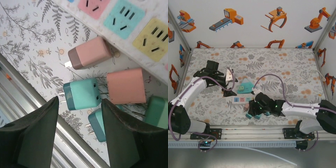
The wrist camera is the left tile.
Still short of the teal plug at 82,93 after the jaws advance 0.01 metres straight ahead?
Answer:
Yes
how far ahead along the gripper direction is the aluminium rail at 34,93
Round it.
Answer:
7 centimetres
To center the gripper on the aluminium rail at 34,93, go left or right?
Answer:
Left
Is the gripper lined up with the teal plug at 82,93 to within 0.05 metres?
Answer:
Yes
